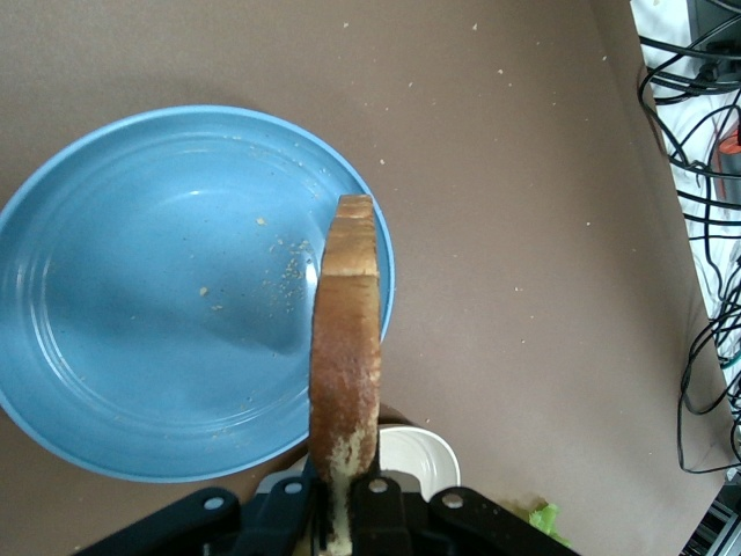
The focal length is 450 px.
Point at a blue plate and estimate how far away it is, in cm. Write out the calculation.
Location: (163, 243)
Edges: (114, 475), (209, 107)
Apparent span = sqrt((209 - 114)^2 + (475 - 107)^2) = 380 px
Physical span: about 18.6 cm
Distance = focal length * physical span / apparent span = 450 * 18.6 / 380 = 22.0 cm
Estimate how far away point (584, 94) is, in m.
0.35
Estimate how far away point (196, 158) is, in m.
0.21
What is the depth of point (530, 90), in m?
0.32
